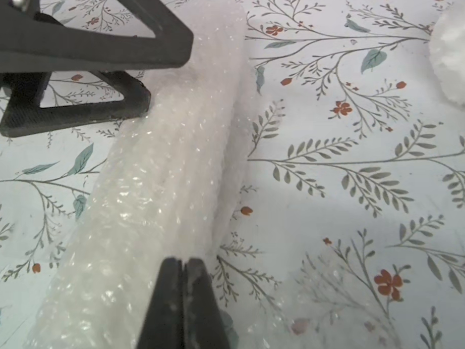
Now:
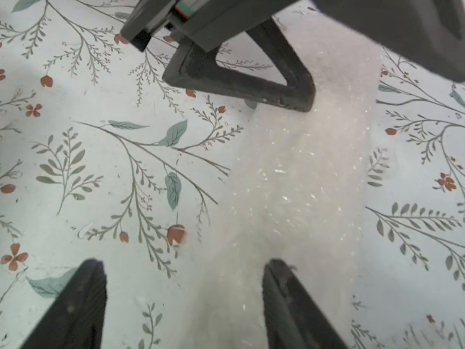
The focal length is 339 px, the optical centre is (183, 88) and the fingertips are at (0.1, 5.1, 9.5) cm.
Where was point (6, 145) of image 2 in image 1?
out of view
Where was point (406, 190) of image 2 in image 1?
[301, 130]
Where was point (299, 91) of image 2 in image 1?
[129, 101]
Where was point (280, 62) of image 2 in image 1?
[109, 82]
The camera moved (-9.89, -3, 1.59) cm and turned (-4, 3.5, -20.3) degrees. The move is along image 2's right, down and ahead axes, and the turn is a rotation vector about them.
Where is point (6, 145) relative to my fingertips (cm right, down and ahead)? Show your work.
Same point in image 1: out of view, so can't triangulate
Estimated depth ≈ 22.1 cm
Right of the camera ≈ -11.6 cm
Down from the camera ≈ 3.5 cm
From the fingertips = (right, down, depth) - fingertips = (-11.6, 3.5, 22.1) - (0.1, 5.1, 9.5) = (-11.7, -1.6, 12.6) cm
Between the fingers? no
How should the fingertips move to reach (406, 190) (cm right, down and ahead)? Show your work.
Same point in image 1: (301, 130)
Lens distortion: small
Without the rotation = (301, 130) rotated by (4, -3.5, 20.3) degrees = (261, 140)
Parallax in x = 261 - 406 = -145 px
Pixels from centre = 261 - 183 = 78 px
Depth = (focal length × move right - pixels from centre × move ahead) / parallax = (339 × (-9.89) - 78 × 1.59) / (-145) = (-3352.71 - 124.02) / (-145) = -3476.73 / (-145) = 24.0 cm
Right of the camera ≈ 15.9 cm
Down from the camera ≈ 6.7 cm
From the fingertips = (right, down, depth) - fingertips = (15.9, 6.7, 24.0) - (0.1, 5.1, 9.5) = (15.8, 1.6, 14.5) cm
Between the fingers? no
